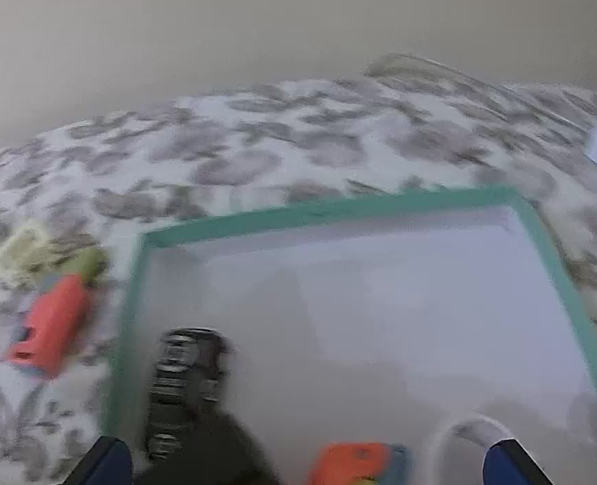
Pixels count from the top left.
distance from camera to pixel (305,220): 0.252 m.
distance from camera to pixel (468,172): 0.299 m.
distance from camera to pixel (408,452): 0.166 m.
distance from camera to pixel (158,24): 0.421 m.
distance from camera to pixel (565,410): 0.165 m.
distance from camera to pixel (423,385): 0.188 m.
